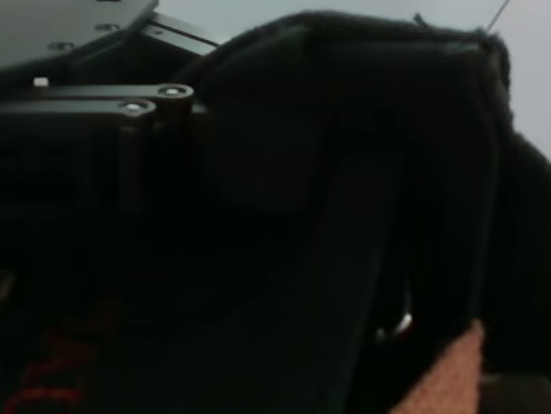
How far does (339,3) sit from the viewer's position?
784 millimetres

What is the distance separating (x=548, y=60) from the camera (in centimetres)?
69.6

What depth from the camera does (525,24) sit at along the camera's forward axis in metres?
0.716

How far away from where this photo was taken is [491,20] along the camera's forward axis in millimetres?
730

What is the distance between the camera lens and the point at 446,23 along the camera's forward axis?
29.00 inches

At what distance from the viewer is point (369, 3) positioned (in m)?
0.773

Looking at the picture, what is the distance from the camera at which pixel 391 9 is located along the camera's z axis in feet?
2.500
